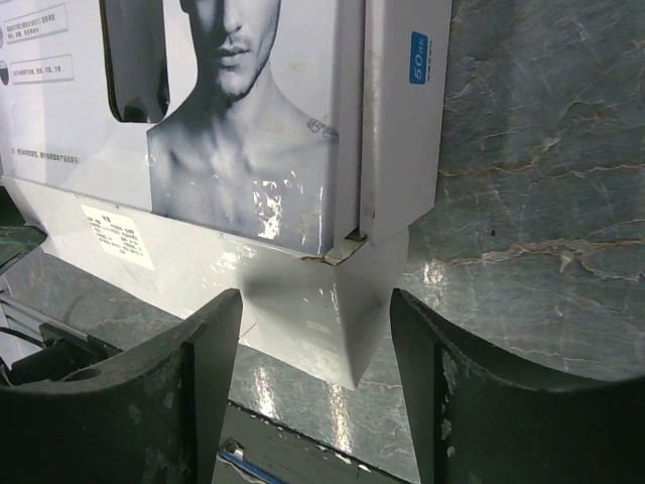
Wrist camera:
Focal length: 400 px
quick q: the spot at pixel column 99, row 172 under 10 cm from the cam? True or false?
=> false
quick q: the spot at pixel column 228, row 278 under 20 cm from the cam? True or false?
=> true
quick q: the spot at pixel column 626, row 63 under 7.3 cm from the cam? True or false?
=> false
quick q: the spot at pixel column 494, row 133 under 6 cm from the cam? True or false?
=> false
